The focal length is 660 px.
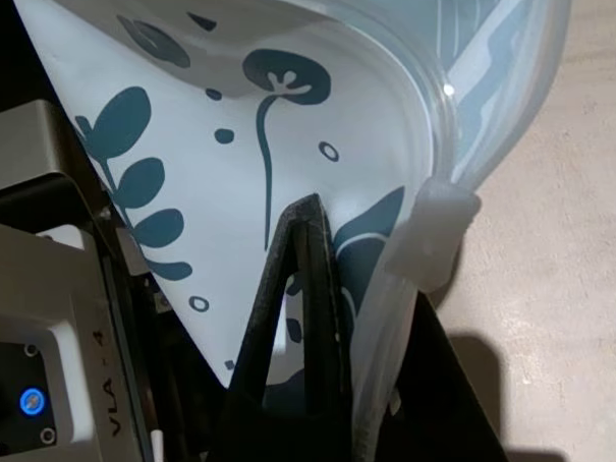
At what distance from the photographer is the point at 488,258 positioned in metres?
0.251

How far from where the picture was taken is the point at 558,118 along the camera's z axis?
25.6 cm

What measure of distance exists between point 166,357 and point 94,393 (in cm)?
8.0

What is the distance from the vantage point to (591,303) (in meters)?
0.241

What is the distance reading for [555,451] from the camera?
234 millimetres

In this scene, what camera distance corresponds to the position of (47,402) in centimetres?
39.1

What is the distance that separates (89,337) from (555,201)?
0.247 m

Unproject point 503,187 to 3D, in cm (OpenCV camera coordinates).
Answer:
(7.3, -1.7, 25.4)

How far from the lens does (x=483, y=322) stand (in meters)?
0.247

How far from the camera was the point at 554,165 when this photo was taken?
9.95 inches

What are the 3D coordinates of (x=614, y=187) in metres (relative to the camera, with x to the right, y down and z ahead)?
(0.112, -0.016, 0.247)

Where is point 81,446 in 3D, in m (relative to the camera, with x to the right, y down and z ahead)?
(-0.110, 0.104, 0.313)

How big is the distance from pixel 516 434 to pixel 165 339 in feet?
0.825

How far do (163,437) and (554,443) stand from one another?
9.15 inches

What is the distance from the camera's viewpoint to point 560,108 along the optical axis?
25.6 centimetres

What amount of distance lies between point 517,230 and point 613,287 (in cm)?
3.8

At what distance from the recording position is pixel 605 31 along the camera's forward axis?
25.9 centimetres

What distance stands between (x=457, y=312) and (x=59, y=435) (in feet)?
0.737
